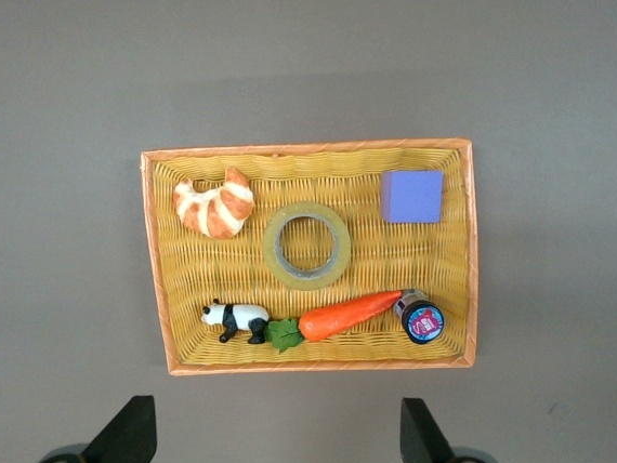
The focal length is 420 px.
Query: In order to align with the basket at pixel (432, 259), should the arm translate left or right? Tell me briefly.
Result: That's right.
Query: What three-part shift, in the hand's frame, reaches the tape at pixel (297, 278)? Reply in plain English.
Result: 0 millimetres right, 12 millimetres up and 369 millimetres forward, relative to the hand.
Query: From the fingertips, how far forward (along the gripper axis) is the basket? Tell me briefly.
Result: Around 403 millimetres forward.
